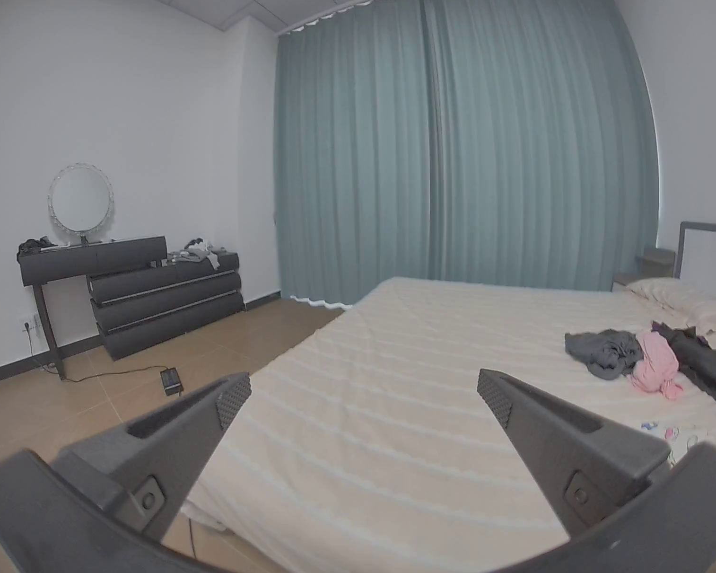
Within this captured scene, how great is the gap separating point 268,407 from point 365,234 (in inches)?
65.68

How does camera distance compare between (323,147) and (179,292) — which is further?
(323,147)

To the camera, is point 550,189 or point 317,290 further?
point 317,290

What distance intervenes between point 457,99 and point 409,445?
199.8 cm

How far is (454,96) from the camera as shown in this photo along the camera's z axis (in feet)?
4.55

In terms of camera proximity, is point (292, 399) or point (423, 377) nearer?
point (292, 399)

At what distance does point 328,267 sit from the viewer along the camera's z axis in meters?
2.24

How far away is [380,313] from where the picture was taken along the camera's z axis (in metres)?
1.05

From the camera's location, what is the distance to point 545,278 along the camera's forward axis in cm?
148.0

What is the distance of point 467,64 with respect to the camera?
1262 millimetres

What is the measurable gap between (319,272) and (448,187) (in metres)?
1.36

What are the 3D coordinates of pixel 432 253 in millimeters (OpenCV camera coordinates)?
(563, -245, 1805)

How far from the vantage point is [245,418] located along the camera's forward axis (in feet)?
1.53

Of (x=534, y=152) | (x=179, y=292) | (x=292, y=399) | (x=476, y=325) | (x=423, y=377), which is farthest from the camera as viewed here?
(x=179, y=292)

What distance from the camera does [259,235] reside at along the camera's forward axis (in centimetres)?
218.0

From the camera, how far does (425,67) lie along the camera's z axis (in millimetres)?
1392

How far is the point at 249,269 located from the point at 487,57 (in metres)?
2.65

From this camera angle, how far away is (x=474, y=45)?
1.19 meters

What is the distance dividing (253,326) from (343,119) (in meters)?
1.87

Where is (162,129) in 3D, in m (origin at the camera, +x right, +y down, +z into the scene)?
(-1.624, -1.228, 1.427)

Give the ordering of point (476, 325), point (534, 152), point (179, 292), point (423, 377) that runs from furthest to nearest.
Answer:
point (179, 292), point (534, 152), point (476, 325), point (423, 377)

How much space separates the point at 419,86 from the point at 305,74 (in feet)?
3.78

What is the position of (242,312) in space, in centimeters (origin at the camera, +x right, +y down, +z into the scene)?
(-105.1, 25.4, 213.8)
